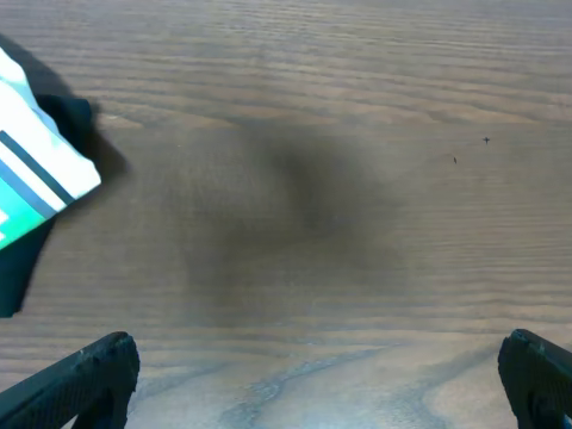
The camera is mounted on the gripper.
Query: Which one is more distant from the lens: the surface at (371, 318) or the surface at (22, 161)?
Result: surface at (371, 318)
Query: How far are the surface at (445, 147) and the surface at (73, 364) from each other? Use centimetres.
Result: 31.2
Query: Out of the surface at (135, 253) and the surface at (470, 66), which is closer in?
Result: surface at (135, 253)
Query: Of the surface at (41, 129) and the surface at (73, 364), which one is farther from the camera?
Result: surface at (41, 129)
